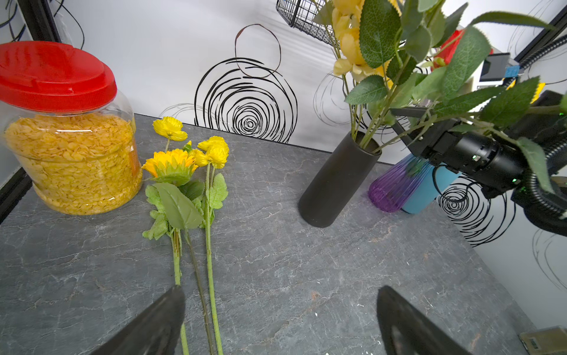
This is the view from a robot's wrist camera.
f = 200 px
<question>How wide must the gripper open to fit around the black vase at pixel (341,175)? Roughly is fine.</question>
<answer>~8 cm</answer>
